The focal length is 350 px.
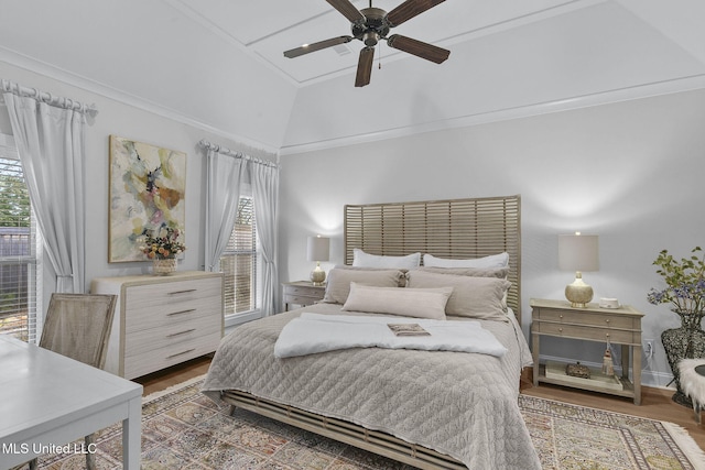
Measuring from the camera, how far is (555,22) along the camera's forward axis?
2.97m

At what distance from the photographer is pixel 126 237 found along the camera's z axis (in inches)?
131

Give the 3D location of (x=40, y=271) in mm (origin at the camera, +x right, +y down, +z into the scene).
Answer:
(-2485, 289, 2787)

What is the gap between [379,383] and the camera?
188 cm

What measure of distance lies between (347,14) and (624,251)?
3116 mm

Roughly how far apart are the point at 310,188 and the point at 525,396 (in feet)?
11.5

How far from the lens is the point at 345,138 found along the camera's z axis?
15.2 ft

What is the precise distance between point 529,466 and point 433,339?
0.73m

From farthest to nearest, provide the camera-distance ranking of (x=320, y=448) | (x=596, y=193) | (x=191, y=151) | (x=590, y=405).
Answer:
(x=191, y=151) → (x=596, y=193) → (x=590, y=405) → (x=320, y=448)

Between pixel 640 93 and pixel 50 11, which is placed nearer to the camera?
pixel 50 11

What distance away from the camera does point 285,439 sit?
225cm

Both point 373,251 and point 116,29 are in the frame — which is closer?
point 116,29

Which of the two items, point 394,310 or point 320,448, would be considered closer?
point 320,448

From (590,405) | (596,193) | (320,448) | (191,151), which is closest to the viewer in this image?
(320,448)

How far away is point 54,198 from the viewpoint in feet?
9.05

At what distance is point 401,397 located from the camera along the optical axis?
1812 mm

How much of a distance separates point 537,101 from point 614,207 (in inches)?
48.9

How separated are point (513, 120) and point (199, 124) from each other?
11.3 ft

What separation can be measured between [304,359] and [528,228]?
2683 mm

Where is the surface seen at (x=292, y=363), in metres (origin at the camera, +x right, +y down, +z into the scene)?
(-0.37, 0.79, 2.14)

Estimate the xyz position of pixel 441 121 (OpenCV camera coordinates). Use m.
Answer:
(1.01, -1.29, 3.99)

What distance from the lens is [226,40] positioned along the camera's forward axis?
11.0 ft

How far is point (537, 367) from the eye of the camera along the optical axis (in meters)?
3.09
